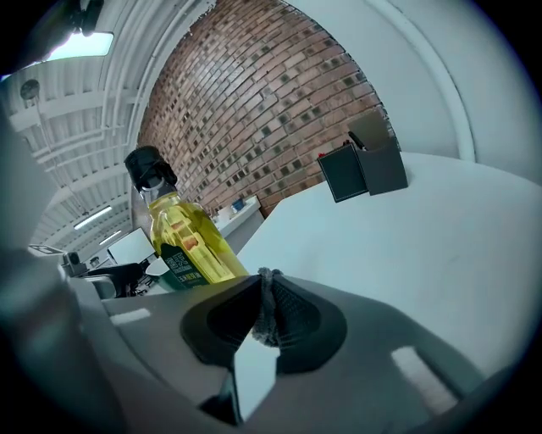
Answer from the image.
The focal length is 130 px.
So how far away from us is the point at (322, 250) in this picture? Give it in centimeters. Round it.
Roughly 18 centimeters
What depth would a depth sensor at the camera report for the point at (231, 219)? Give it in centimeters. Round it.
Roughly 64 centimeters
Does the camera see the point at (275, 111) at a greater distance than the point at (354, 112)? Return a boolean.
True
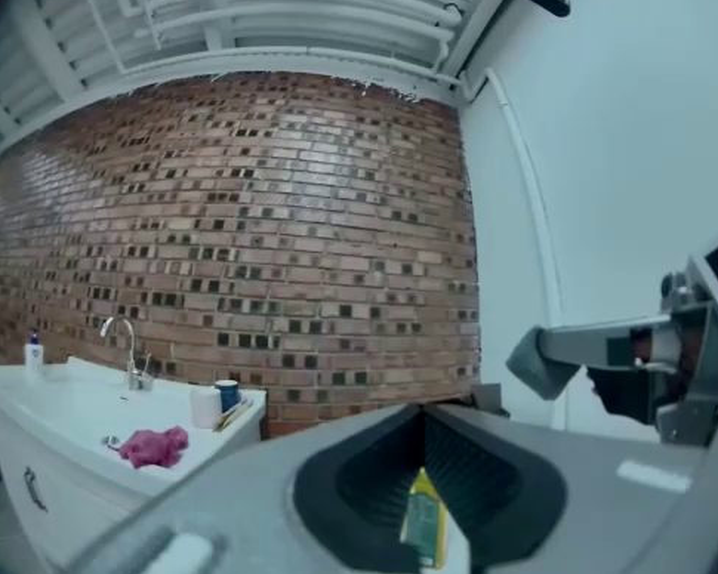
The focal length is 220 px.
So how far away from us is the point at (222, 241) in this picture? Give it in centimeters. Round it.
Roughly 80 centimeters
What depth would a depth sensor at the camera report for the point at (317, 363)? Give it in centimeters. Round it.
Roughly 76 centimeters
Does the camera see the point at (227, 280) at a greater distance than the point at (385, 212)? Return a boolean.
False
